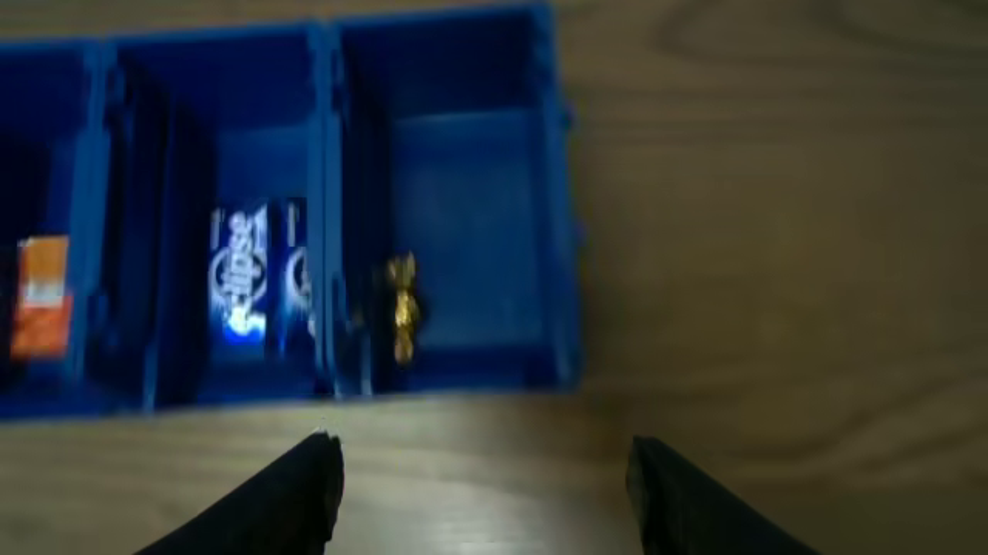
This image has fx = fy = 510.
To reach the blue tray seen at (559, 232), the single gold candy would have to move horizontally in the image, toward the right.
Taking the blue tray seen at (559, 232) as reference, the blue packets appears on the left side in the photo.
